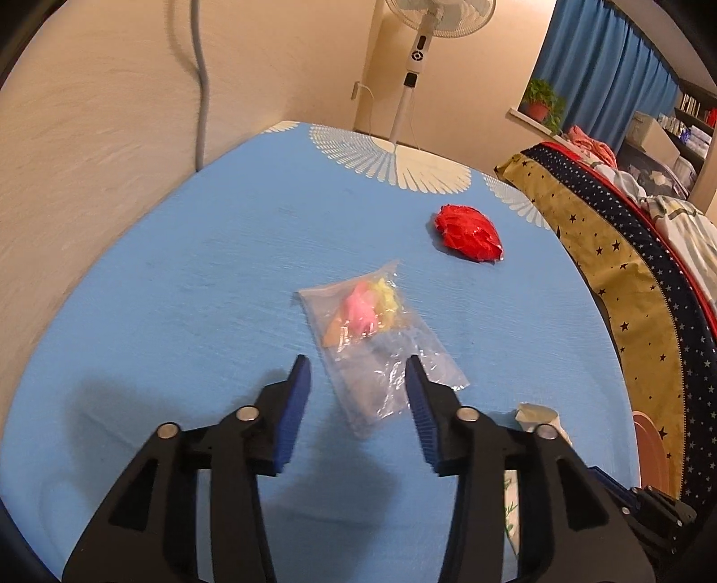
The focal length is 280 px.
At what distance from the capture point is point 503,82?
93.8 centimetres

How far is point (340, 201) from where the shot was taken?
256 mm

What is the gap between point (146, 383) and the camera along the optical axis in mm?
105

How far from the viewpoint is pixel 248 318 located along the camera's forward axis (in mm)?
149

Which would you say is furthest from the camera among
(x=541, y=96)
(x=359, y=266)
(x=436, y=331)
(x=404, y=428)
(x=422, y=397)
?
(x=541, y=96)

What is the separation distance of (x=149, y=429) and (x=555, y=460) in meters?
0.16

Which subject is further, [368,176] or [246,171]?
[368,176]

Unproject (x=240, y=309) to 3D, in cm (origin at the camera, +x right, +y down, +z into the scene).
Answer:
(-7.0, 0.9, 15.2)

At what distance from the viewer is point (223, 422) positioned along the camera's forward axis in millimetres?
72

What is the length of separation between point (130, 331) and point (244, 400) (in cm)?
8.2

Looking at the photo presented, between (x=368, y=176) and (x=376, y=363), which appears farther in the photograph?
(x=368, y=176)

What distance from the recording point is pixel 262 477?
97 mm

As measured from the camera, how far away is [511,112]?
41.14 inches

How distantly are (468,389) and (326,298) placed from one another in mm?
104

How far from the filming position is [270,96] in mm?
322

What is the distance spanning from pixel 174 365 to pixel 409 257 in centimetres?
18.5

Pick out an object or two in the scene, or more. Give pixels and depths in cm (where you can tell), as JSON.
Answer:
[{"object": "clear plastic bag", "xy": [381, 345]}, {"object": "red wrapper", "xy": [468, 239], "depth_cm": 23.5}]

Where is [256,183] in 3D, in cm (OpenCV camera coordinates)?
(-10.0, -10.6, 24.1)
